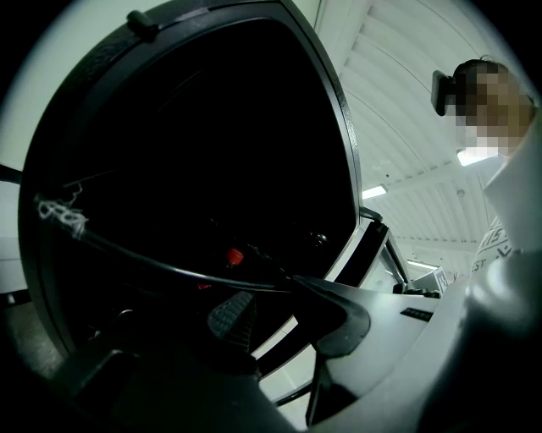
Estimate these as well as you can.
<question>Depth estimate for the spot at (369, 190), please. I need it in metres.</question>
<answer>2.09 m</answer>
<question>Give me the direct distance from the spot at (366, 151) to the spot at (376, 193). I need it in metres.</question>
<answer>0.79 m</answer>
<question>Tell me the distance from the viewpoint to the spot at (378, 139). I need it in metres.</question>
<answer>1.51 m</answer>
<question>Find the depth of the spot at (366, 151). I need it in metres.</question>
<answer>1.88 m</answer>
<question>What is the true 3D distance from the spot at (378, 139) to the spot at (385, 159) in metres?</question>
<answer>0.40 m</answer>
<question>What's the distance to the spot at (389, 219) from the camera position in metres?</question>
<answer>2.77 m</answer>
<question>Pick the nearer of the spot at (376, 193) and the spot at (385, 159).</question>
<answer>the spot at (385, 159)</answer>
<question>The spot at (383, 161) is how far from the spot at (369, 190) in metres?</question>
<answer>0.60 m</answer>
